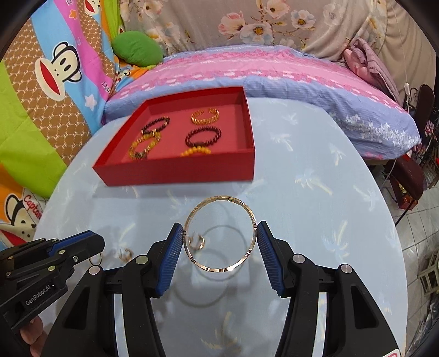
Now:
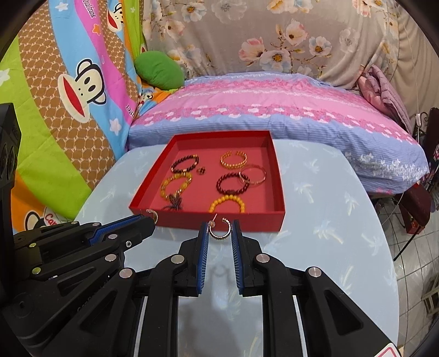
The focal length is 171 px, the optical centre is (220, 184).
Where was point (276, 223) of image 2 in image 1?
[247, 166]
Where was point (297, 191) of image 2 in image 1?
[273, 140]
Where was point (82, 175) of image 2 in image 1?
[57, 152]
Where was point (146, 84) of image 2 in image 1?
[124, 63]
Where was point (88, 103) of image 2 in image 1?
[63, 82]
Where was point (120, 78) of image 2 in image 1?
[96, 57]
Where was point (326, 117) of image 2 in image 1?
[307, 79]
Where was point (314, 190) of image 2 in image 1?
[293, 140]
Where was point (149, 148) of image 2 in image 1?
[123, 118]
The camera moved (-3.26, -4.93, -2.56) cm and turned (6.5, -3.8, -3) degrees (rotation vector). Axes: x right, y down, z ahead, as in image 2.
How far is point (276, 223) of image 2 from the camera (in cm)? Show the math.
Same point in image 1: (247, 166)
Lens distortion: small
Without the rotation = (247, 166) rotated by (-6.5, 3.8, 3) degrees = (259, 187)
Disparity in y = 187 - 223 = -36 px
Pixels from centre = 187 - 184 = 3 px
Depth = (focal length * move down - pixels from centre * move ahead) / disparity = (171 * (-4.93) - 3 * (-2.56)) / (-36) = (-843.03 - (-7.68)) / (-36) = -835.35 / (-36) = 23.2 cm
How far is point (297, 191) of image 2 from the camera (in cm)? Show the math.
Same point in image 1: (273, 140)
Lens distortion: too large to triangulate
Estimated depth ≈ 29.2 cm
